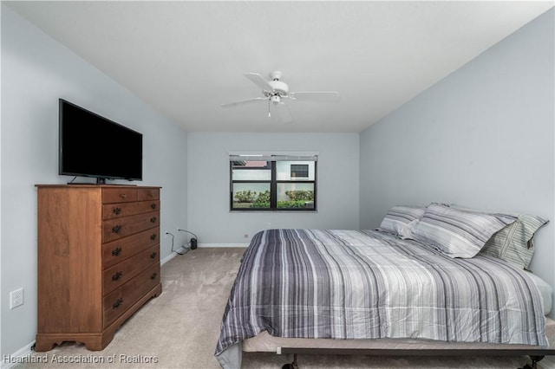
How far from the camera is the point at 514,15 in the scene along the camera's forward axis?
1514 millimetres

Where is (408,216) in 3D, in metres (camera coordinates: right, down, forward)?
(1.50, 0.37, 2.44)

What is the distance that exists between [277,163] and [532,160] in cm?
374

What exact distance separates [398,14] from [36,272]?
10.6 feet

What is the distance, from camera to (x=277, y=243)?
215cm

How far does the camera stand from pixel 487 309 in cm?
134

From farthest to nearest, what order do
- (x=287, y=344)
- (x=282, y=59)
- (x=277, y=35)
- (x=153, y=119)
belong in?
(x=153, y=119)
(x=282, y=59)
(x=277, y=35)
(x=287, y=344)

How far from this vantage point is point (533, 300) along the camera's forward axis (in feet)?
4.37

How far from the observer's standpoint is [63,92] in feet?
6.10

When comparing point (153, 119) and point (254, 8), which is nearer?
point (254, 8)

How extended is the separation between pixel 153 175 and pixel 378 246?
3.20m

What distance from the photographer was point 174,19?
1520mm

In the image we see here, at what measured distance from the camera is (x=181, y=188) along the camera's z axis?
4.30 metres

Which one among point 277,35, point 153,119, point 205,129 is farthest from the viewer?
point 205,129

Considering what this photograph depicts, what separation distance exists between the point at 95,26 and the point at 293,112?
241 cm

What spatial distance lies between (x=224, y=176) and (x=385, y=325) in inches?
154

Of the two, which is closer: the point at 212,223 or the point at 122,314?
the point at 122,314

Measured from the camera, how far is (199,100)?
9.57 ft

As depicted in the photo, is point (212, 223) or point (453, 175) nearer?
point (453, 175)

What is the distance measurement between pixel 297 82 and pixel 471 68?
169cm

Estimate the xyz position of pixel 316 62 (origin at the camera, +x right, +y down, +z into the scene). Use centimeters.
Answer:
(37, -116, 203)

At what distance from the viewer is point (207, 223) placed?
461 cm

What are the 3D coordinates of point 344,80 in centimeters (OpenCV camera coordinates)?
(75, -116, 239)
